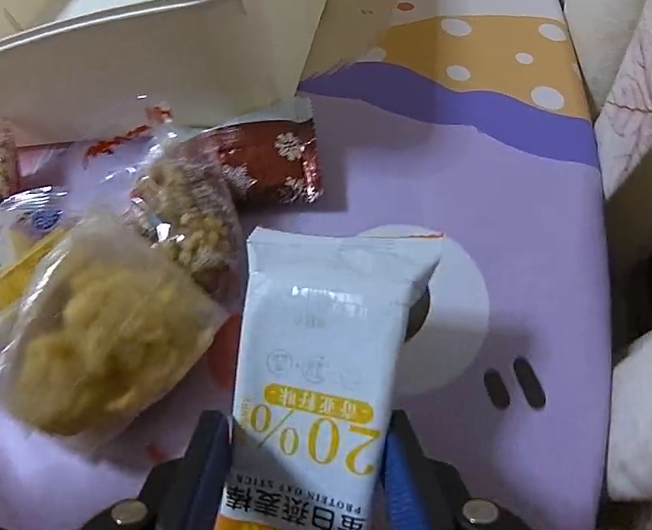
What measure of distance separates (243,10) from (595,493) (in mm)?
210

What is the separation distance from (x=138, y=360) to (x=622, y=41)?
0.257 m

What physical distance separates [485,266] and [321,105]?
0.112m

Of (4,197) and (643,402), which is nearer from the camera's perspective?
(643,402)

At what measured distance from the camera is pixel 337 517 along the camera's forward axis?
0.320ft

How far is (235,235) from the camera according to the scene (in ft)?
0.545

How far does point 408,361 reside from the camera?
16.0 centimetres

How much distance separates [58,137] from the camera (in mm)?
230

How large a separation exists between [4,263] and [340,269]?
0.481 feet

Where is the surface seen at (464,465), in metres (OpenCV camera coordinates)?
(0.047, 0.066, 0.141)

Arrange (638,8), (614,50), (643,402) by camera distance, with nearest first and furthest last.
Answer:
(643,402), (638,8), (614,50)

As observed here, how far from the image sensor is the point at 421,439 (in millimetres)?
147

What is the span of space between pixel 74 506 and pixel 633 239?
0.289 m

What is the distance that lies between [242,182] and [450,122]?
9.9cm

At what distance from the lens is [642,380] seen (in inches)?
5.03

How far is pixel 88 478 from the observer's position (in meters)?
0.153

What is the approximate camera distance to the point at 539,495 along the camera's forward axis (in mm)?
132

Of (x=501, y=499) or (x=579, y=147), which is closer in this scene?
(x=501, y=499)

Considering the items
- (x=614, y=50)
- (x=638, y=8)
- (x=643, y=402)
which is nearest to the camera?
(x=643, y=402)

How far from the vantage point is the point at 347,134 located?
0.209m

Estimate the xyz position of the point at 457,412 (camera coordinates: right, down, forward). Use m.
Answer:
(0.045, 0.050, 0.149)

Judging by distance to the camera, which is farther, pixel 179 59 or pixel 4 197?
pixel 4 197

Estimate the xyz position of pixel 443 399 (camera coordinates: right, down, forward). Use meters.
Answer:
(0.041, 0.045, 0.152)
